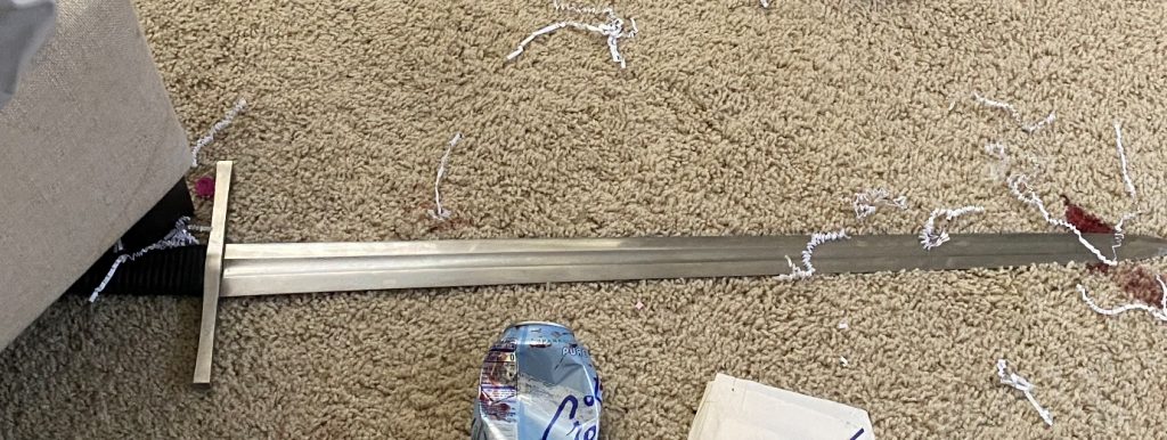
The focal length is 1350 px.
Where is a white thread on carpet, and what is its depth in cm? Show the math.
Pixel: (1036, 202)
Edge pixels: (1010, 179), (1115, 265)
Apparent size = √((1115 − 1010)² + (265 − 179)²) = 136 px
Real size ≈ 11.3 cm
Depth = focal length × real size / apparent size = 1350 × 11.3 / 136 = 112.2 cm
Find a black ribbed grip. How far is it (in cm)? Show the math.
Pixel: (149, 274)
Edge pixels: (68, 287), (202, 267)
Apparent size = √((202 − 68)² + (287 − 267)²) = 135 px
Real size ≈ 10.1 cm
Depth = focal length × real size / apparent size = 1350 × 10.1 / 135 = 101.0 cm
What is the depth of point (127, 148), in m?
0.904
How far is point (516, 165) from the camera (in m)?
1.094
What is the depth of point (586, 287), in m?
1.062
